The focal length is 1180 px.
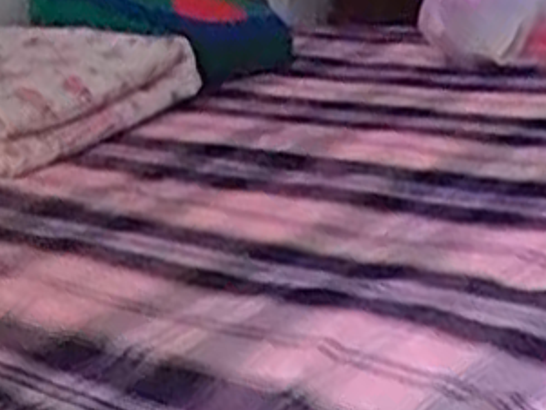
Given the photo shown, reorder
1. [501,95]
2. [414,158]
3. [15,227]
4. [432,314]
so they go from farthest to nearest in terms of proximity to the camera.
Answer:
[501,95] > [414,158] > [15,227] > [432,314]

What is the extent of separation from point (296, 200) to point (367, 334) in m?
0.385

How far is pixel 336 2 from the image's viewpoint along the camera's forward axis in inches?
97.29

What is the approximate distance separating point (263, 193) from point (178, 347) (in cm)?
41.6

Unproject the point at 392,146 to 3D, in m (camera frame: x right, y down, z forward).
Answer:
(0.139, -0.070, 1.448)

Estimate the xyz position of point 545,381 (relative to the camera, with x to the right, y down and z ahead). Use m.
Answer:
(0.180, 0.119, 0.831)

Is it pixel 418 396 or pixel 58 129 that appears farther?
pixel 58 129

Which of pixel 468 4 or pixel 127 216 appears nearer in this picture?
pixel 127 216

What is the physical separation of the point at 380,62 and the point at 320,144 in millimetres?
517

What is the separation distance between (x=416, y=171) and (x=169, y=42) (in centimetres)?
51.4

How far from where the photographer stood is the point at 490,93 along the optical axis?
173.6cm

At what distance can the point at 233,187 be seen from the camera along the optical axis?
1.352 meters

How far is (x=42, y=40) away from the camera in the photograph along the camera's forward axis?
1.722m

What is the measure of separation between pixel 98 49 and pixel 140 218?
18.61 inches

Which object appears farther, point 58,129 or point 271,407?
point 58,129

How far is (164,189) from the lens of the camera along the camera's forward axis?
4.462ft

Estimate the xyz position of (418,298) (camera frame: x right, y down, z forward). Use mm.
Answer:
(116, 76, 994)

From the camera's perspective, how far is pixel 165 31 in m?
1.751

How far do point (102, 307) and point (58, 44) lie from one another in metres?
0.764

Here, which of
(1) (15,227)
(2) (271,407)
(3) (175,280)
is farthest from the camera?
(1) (15,227)

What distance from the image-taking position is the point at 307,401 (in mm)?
846

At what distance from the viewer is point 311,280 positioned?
105.2 cm

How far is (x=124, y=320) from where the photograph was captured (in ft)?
3.272
